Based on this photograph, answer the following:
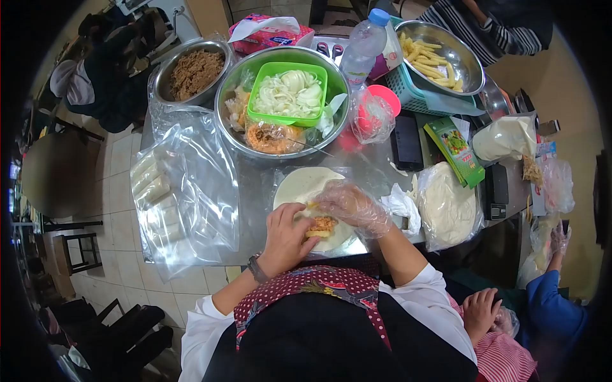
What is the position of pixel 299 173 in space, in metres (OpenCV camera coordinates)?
(-0.021, -0.051, 0.395)

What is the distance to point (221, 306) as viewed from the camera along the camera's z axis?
0.943 feet

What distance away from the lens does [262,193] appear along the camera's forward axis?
389 mm

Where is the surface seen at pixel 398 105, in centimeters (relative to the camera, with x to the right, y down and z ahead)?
(16.8, -17.8, 31.4)

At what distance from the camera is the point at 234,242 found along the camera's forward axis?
0.36 meters

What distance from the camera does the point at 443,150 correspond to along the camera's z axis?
1.302 ft

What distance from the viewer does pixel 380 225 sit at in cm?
31.5

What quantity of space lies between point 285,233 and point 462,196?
0.45 m

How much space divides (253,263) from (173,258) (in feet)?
0.63

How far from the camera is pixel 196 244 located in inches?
13.62

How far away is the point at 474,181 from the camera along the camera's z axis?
35.9 cm

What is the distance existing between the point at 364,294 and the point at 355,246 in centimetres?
15.6

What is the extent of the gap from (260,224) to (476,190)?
0.58 meters

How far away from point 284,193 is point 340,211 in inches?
4.81

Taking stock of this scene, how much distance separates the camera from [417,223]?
38.6 cm

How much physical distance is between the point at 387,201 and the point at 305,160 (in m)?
0.20

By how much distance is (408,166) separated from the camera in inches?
16.14

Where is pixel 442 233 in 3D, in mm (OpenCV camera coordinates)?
(318, 83, 386)
